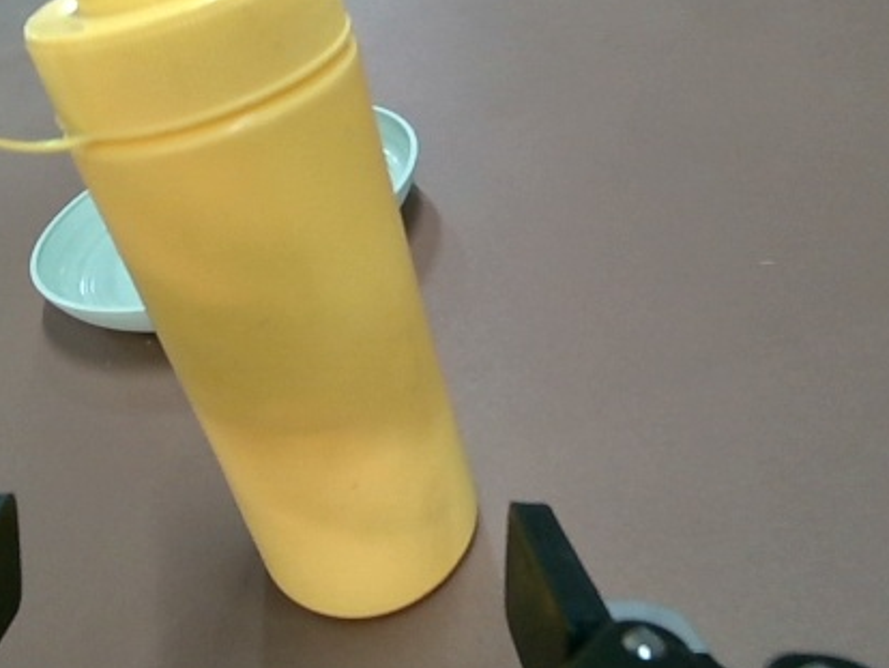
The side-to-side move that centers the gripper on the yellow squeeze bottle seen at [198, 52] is 1 cm left.
